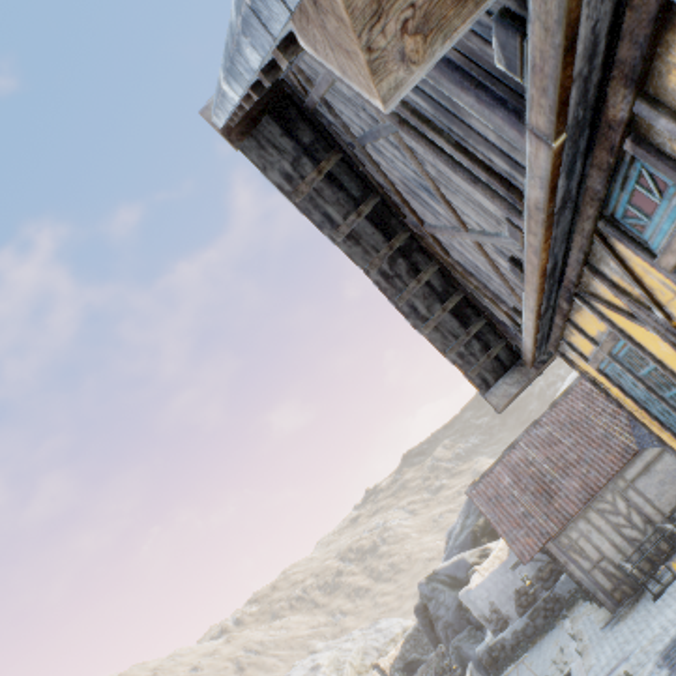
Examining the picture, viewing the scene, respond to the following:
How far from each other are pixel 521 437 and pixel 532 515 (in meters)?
3.53

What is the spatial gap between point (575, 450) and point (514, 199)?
20.1 m

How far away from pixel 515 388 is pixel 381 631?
44.1 meters

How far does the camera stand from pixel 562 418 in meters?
22.3

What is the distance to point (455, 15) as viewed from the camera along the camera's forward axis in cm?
104

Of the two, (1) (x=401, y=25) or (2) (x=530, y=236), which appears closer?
(1) (x=401, y=25)

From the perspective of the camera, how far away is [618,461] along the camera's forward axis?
1941cm

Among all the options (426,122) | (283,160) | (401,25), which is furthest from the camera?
(283,160)

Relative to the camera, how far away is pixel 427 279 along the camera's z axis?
6230 mm

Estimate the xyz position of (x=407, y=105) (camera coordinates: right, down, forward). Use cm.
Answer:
(37, -120, 309)

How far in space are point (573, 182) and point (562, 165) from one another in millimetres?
323

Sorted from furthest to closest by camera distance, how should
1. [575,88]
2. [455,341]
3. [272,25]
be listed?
[455,341] → [575,88] → [272,25]

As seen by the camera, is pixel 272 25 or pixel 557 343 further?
pixel 557 343

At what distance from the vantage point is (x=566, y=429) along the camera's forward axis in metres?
21.8

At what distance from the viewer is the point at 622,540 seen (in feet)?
62.0

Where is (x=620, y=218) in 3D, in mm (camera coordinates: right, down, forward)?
(1378, -581, 2847)

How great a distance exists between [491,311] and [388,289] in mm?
1097

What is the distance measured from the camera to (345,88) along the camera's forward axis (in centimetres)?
381

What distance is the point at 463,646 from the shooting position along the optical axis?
32237mm

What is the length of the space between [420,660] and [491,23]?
40.7 metres

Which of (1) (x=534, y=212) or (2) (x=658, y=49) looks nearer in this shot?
(2) (x=658, y=49)

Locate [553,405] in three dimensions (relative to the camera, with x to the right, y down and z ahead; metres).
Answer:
(8.48, 2.63, 23.01)

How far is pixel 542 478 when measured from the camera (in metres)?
21.1
